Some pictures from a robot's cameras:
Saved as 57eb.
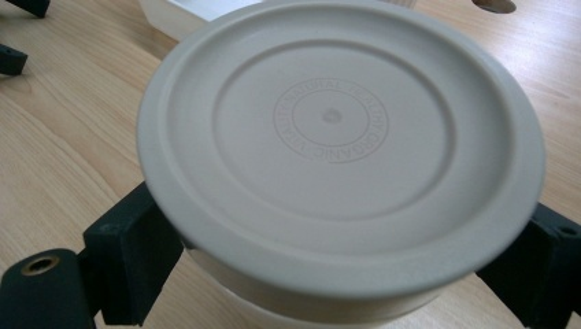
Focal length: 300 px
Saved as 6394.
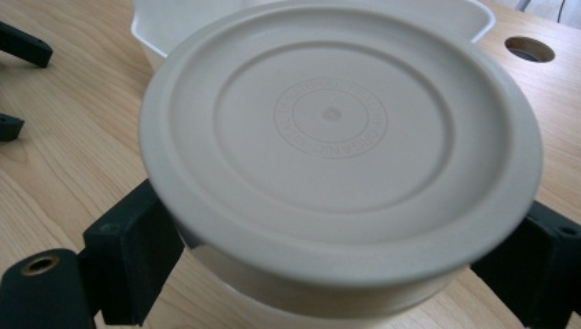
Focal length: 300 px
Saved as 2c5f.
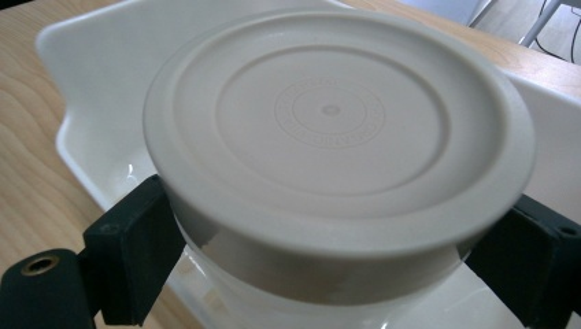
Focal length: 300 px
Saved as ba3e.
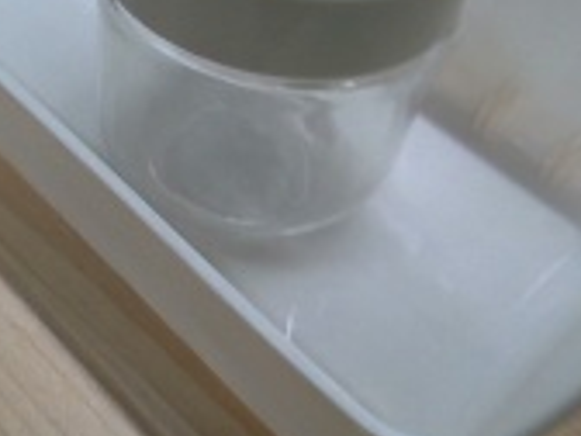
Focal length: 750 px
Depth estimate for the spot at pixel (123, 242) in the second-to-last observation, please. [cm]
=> 6.1
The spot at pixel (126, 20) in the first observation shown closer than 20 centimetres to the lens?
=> nope
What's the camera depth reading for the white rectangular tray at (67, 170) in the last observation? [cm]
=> 16.5
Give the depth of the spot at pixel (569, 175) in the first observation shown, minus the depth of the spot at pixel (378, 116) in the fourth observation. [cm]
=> 3.8
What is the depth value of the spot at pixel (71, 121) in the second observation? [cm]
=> 24.3
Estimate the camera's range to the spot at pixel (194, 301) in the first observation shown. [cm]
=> 15.3
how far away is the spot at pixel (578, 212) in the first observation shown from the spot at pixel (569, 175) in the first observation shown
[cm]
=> 3.2
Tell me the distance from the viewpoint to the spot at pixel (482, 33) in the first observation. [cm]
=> 31.2
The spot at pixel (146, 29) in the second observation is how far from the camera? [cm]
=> 24.4
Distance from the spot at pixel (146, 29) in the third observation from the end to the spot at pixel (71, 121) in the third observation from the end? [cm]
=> 9.7
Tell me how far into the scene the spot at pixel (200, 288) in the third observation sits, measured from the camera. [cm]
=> 15.2
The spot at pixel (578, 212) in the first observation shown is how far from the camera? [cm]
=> 18.9
